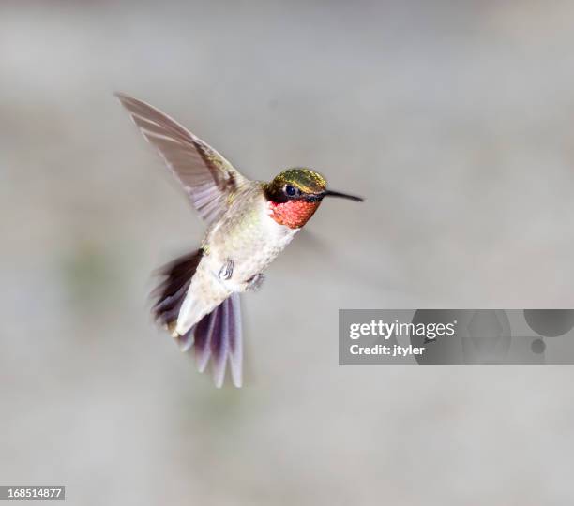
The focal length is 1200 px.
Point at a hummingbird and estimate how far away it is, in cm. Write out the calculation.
Position in the image: (225, 239)
Opposite edges: (219, 155), (219, 385)
Span in pixels = 385 - 155 = 230 px
Actual span ≈ 7.3 cm
Distance = focal length · actual span / span in pixels = 1200 · 7.3 / 230 = 38.1 cm
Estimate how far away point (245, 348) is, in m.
0.405
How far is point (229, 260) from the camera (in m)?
0.373
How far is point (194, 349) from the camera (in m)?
0.394
